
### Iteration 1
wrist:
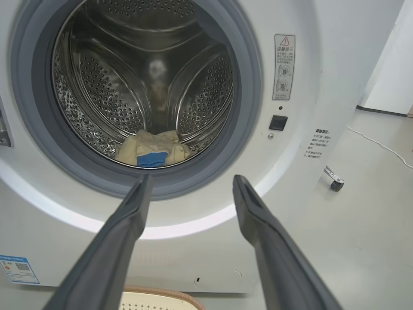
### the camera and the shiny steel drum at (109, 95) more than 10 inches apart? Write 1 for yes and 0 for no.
1

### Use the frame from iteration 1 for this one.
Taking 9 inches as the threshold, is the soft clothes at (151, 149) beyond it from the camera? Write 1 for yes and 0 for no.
1


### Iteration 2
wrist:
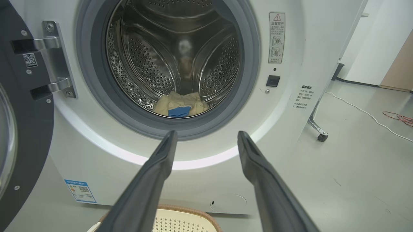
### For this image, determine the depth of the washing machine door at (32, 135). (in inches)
9.3

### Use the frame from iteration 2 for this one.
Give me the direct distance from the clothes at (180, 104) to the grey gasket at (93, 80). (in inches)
9.2

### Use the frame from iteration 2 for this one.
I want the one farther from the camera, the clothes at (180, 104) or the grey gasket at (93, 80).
clothes

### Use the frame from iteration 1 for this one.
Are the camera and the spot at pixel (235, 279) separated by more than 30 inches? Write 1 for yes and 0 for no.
0

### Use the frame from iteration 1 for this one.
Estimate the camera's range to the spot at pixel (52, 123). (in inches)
11.2

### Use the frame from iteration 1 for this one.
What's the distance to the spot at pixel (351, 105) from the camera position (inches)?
11.3

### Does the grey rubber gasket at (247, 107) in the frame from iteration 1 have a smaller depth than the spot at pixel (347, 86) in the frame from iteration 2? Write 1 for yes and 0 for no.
1

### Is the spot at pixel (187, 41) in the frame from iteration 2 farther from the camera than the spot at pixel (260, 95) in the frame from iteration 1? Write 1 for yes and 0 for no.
1

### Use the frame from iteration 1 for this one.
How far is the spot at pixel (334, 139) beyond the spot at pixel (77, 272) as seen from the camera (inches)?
10.0

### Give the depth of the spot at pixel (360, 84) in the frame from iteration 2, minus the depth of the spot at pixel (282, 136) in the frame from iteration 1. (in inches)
94.6

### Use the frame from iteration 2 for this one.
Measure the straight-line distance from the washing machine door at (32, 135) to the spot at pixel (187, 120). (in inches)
10.8

